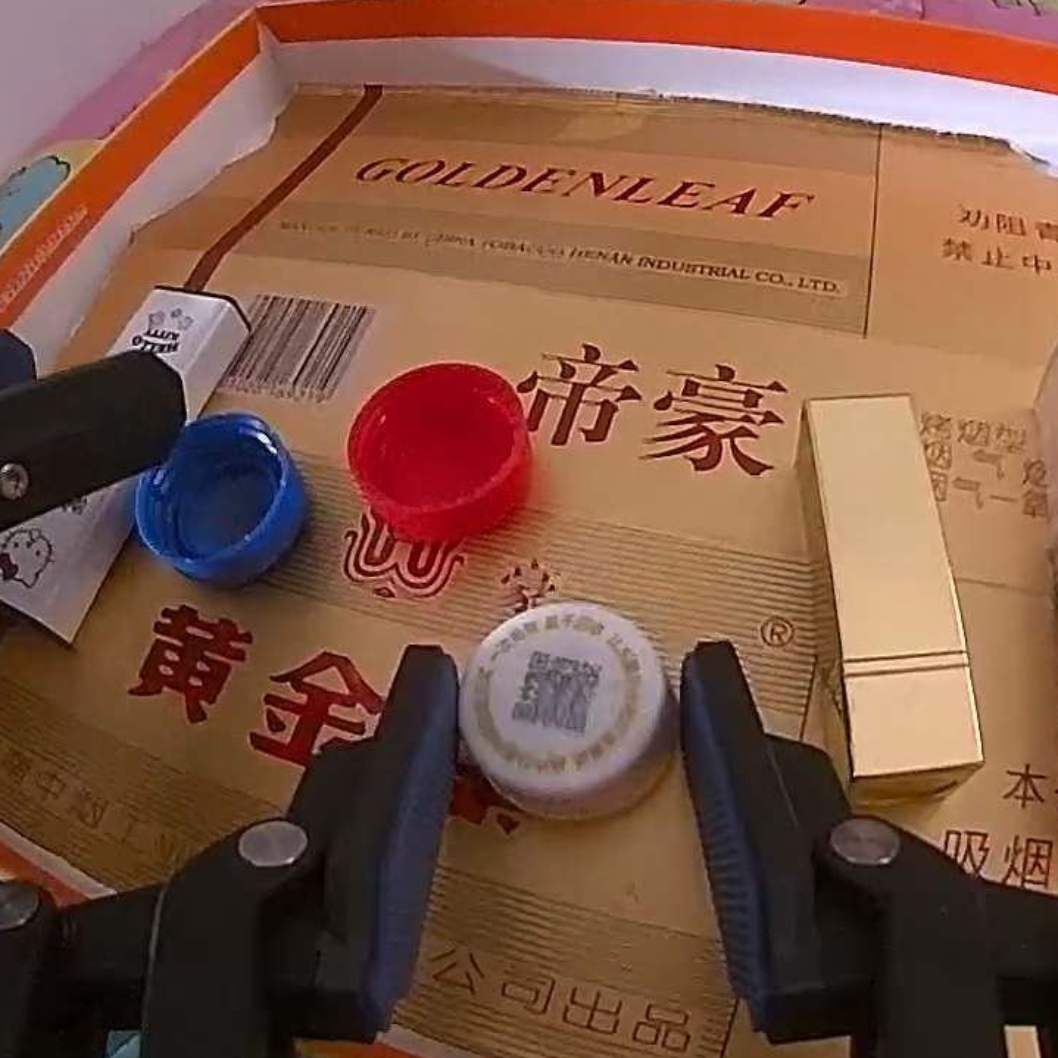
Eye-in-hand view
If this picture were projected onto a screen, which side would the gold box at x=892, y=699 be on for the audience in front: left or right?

right

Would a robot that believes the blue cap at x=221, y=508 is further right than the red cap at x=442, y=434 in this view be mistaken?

yes

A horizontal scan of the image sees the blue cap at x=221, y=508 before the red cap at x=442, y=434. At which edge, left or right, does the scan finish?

right

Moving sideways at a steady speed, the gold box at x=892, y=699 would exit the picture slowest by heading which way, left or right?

left

